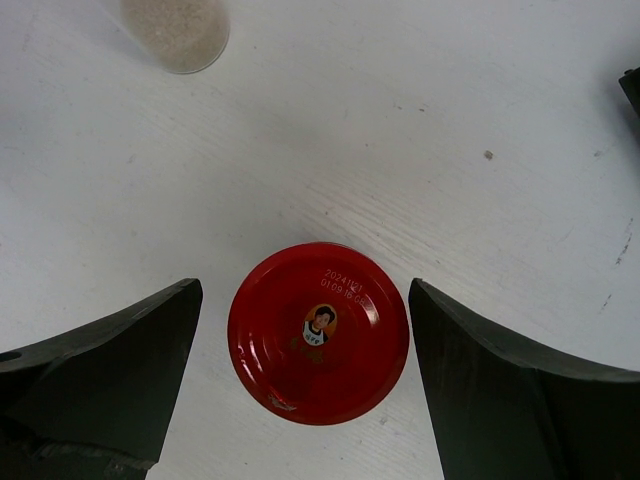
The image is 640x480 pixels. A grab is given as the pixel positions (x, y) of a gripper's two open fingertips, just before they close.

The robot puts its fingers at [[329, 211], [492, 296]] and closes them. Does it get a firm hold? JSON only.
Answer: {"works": false, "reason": "slips"}

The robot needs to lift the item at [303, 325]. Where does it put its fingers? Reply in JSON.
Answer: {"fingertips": [[223, 290], [422, 352]]}

